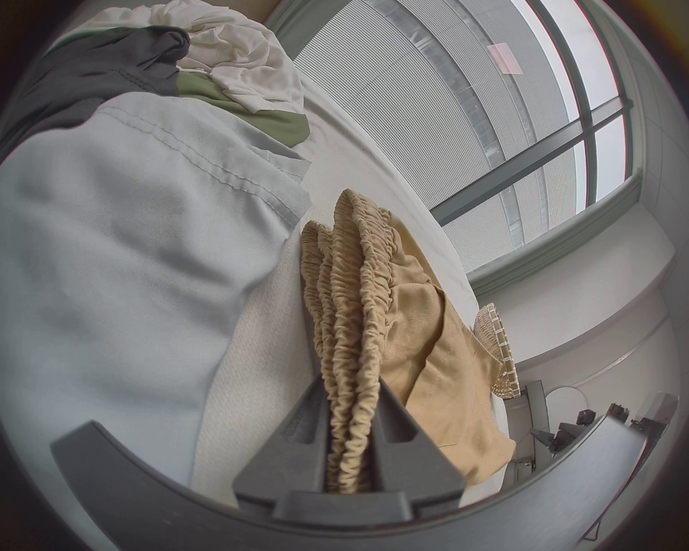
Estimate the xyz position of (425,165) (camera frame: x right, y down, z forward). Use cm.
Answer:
(51.8, -70.3, 102.6)

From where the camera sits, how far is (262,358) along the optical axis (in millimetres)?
73

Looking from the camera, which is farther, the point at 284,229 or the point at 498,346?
the point at 498,346

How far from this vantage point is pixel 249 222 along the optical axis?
3.02 inches

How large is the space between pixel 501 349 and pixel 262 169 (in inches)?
19.82

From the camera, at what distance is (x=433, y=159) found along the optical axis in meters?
0.992

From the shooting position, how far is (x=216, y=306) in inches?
2.43

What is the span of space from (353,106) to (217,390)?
1201mm

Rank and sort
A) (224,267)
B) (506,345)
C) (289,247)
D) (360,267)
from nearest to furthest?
(224,267), (360,267), (289,247), (506,345)

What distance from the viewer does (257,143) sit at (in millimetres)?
102

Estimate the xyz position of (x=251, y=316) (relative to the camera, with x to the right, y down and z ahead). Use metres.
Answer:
(-0.042, 0.019, 0.077)

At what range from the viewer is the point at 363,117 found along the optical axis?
824 mm

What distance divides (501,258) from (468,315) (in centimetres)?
138.1

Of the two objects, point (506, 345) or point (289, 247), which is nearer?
point (289, 247)

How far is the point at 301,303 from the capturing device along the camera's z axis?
99mm

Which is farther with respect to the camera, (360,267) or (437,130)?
(437,130)

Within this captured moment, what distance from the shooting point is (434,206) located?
1255mm

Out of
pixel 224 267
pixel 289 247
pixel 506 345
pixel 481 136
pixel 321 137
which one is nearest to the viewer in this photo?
pixel 224 267

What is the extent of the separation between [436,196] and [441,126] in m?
0.481

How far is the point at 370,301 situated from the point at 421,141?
49.28 inches

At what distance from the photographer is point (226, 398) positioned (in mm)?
55

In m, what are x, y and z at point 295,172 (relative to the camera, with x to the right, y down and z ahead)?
(-0.032, -0.069, 0.112)

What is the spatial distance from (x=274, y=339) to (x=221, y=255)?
0.144ft
